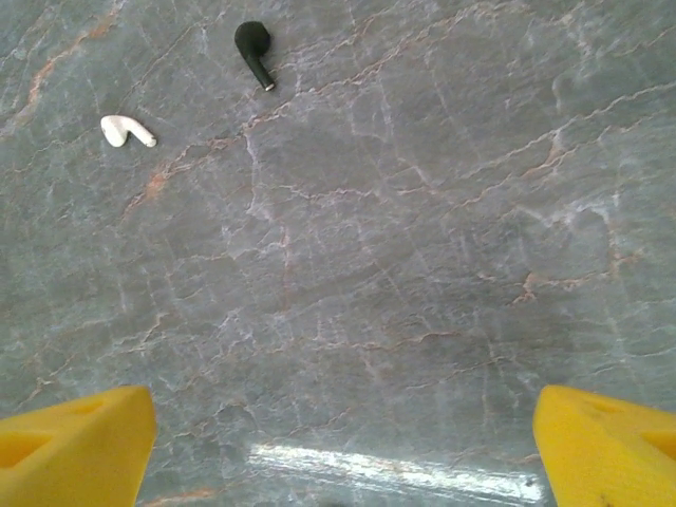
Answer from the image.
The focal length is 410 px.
(1) Tell me if the white earbud at pixel (115, 129) is on the right or left side of the gripper as shown in the photo.
Solution: left
(2) Can you tell me whether the black earbud at pixel (254, 51) is more than 8.4 centimetres from the gripper's fingertips in a straight line? Write 1 for yes and 0 for no.
Solution: 1
(3) In the image, to move the white earbud at pixel (115, 129) to the black earbud at pixel (254, 51), is the direction down or up?
Solution: up
(4) If the gripper moves 8.1 centimetres forward, will its fingertips overshoot the white earbud at pixel (115, 129)? Write 1 for yes and 0 for no.
Solution: 0
